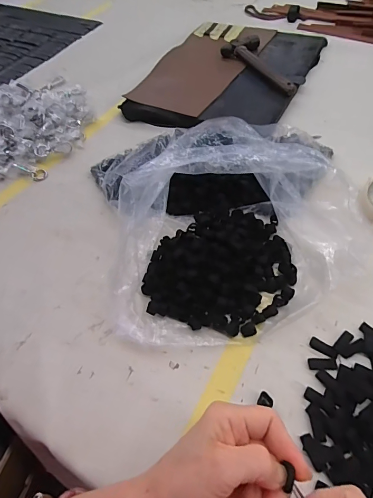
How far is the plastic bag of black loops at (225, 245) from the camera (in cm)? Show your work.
Edges: (120, 224), (360, 224)
Actual span across the line of sight ≈ 25.0 cm
Span in pixels = 360 − 120 = 240 px
Focal length ≈ 340 px
Distance = focal length × actual span ÷ span in pixels = 340 × 25.0 ÷ 240 = 35.4 cm
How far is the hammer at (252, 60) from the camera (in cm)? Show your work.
Edges: (223, 45), (297, 89)
Actual span across the line of sight ≈ 15.7 cm
Span in pixels = √((297 − 223)² + (89 − 45)²) = 86 px
Distance = focal length × actual span ÷ span in pixels = 340 × 15.7 ÷ 86 = 62.1 cm
